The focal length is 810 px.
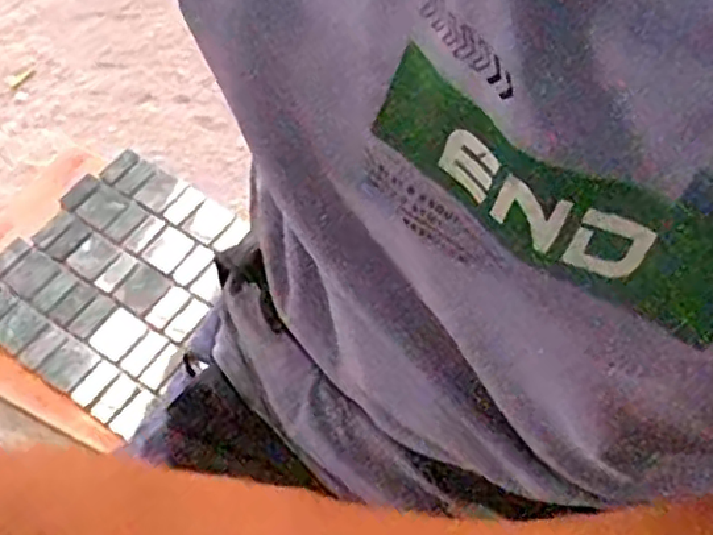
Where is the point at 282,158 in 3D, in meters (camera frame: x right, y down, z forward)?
(-0.026, -0.039, 0.290)

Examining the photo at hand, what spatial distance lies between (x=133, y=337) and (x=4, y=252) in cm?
20.5

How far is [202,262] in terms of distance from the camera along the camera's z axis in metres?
0.98

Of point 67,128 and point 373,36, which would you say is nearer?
point 373,36

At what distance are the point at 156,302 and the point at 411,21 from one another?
30.95 inches

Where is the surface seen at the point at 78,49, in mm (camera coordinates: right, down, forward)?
(-403, -316, 1187)

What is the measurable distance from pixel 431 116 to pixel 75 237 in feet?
2.78

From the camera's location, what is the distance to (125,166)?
1050 mm

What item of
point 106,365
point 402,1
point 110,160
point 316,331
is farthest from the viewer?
point 110,160

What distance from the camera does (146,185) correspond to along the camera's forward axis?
3.396ft

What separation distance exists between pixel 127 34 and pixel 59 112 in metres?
0.17

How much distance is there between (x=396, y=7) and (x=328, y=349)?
20.6cm

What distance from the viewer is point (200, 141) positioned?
108.8cm

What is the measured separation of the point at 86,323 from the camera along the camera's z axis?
3.070ft

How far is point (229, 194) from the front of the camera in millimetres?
1039

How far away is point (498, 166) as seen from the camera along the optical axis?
0.22 meters

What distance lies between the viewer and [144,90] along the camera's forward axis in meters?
1.15

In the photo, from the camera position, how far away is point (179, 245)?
1.00m

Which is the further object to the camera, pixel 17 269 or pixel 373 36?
pixel 17 269

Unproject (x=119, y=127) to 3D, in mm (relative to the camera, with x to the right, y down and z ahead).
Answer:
(-320, -190, 1105)

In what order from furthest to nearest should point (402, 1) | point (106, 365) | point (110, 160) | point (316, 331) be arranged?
point (110, 160) → point (106, 365) → point (316, 331) → point (402, 1)

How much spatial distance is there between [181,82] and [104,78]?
0.11 meters

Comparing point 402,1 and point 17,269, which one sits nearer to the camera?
point 402,1
